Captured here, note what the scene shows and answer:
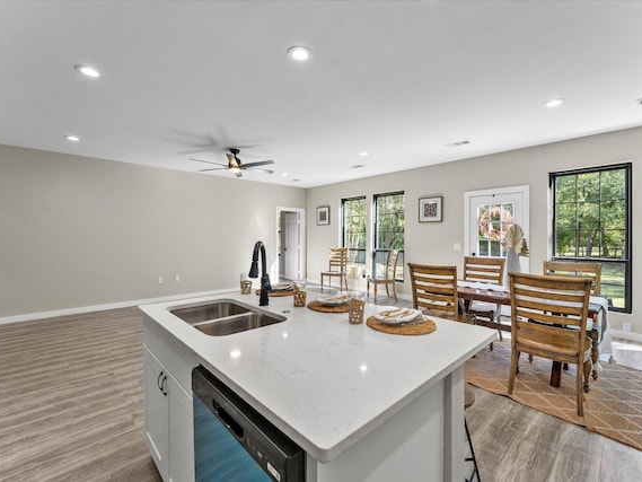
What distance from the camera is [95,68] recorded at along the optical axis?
2401 millimetres

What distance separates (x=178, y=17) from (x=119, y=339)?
356 centimetres

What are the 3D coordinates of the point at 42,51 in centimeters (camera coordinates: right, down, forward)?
(-194, -132, 219)

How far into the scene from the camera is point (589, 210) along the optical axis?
3899 millimetres

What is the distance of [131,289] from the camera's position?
5477 mm

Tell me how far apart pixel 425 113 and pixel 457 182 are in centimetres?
232

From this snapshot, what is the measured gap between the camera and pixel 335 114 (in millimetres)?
3245

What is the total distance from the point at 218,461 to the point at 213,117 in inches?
127

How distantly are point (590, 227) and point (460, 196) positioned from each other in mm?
1753

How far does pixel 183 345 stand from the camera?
3.97ft

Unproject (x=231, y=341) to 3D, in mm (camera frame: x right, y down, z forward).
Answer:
(-336, 382, 1170)

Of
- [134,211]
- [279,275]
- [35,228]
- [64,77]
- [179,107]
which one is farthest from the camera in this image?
[279,275]

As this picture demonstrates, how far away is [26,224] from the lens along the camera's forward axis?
4.60 m

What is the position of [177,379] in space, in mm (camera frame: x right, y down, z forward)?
(-589, 574, 1281)

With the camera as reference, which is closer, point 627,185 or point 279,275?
point 627,185

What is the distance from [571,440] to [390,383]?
1.94m

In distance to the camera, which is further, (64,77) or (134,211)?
(134,211)

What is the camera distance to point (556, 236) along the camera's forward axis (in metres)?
4.16

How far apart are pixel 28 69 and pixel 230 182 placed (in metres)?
4.26

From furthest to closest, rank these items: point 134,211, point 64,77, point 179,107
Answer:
point 134,211
point 179,107
point 64,77

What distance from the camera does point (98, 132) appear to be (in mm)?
3882

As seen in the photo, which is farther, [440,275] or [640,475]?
[440,275]

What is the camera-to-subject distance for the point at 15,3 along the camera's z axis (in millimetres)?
1770
